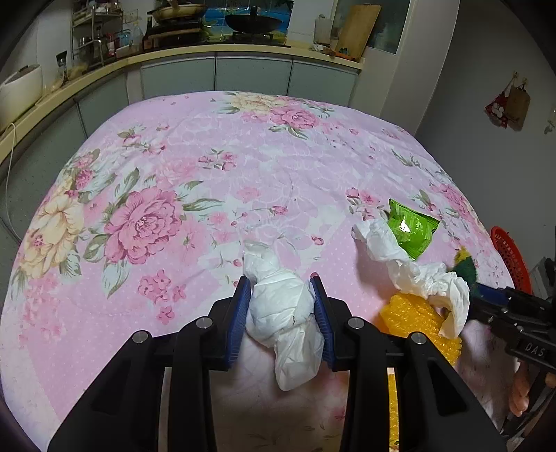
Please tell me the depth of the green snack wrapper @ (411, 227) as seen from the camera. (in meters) Approximately 0.161 meters.
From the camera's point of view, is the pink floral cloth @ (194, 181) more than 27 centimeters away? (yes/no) No.
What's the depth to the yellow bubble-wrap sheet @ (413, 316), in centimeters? Approximately 11.0 centimeters.
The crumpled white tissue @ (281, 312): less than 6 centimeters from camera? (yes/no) No.
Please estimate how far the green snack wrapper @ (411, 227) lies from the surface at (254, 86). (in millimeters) Approximately 1008 millimeters.
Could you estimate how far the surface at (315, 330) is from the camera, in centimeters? Approximately 9.5 centimeters.
